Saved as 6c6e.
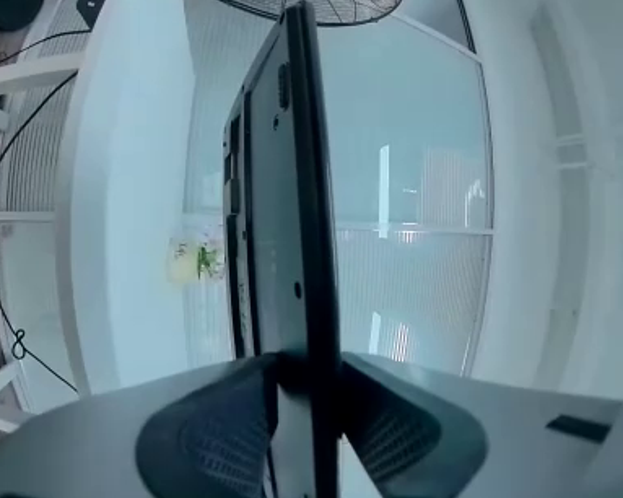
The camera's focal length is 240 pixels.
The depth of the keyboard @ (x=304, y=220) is 3.5 inches.
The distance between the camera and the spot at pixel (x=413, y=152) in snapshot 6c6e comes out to 37.9 inches.
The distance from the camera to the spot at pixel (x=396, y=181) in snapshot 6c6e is 37.4 inches.
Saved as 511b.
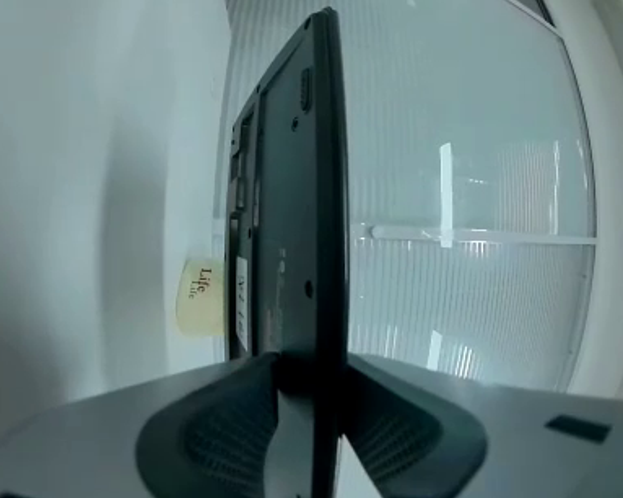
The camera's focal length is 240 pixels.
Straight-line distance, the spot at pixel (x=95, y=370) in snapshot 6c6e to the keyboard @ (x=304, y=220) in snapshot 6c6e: 10.2 inches.
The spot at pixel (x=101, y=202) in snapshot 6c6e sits 7.8 inches from the camera.
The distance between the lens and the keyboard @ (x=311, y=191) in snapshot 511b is 3.5 inches.
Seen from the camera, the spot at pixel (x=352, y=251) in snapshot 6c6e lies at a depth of 36.5 inches.
